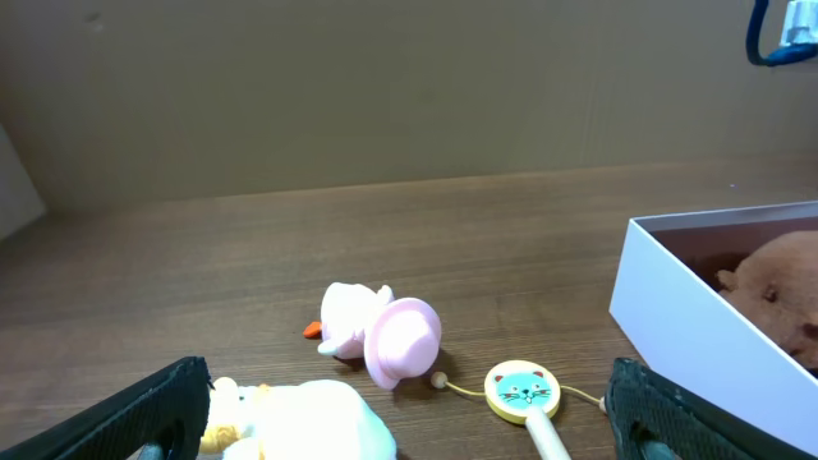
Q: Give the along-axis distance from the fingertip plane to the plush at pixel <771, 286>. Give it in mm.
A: Estimated 158 mm.
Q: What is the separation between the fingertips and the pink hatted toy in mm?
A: I estimate 189 mm.
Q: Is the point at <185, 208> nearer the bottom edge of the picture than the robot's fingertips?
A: No.
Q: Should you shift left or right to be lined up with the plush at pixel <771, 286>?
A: From what I can see, right.
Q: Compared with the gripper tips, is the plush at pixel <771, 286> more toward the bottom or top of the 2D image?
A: The plush at pixel <771, 286> is nearer the top of the 2D image than the gripper tips.
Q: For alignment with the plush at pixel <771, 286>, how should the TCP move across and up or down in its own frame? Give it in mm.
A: Move 239 mm to the right and 80 mm down.
